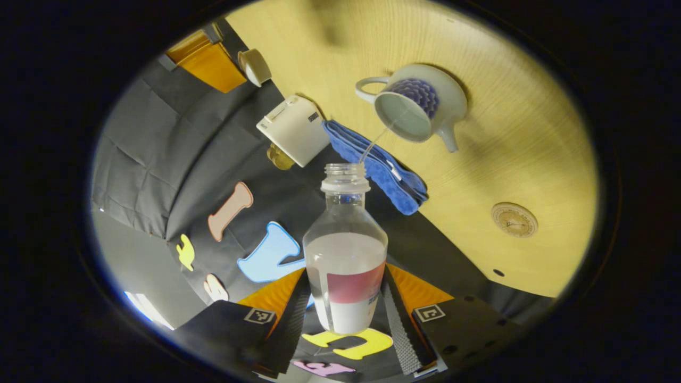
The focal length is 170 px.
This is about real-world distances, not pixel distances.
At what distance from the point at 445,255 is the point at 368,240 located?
22.60 inches

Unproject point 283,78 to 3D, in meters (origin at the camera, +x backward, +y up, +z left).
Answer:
(-0.383, 0.401, 0.176)

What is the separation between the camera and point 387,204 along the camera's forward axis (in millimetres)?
556

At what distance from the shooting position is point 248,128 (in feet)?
1.678

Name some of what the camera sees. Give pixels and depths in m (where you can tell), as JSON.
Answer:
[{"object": "pale wooden table", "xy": [532, 122]}, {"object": "folded blue cloth", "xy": [380, 165], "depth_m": 0.419}, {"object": "white ceramic teapot", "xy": [420, 103], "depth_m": 0.101}, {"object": "clear plastic water bottle", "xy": [345, 250]}, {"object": "round tan coaster", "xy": [514, 219]}]

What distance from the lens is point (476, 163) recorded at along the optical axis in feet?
0.621

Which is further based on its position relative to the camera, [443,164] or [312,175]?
[312,175]

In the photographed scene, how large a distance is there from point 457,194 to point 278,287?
36.7 centimetres

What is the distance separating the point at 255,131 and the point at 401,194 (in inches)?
21.38

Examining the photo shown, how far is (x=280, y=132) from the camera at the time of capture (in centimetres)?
42.1

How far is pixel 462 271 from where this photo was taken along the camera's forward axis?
0.464m

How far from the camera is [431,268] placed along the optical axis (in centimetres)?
48.7

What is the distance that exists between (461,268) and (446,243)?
0.150m

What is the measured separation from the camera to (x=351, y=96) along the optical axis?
0.282 m

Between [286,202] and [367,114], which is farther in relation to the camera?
[286,202]

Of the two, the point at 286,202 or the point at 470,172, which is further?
the point at 286,202

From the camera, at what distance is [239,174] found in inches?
21.77

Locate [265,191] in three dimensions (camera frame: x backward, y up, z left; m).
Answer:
(-0.559, 0.012, 0.265)
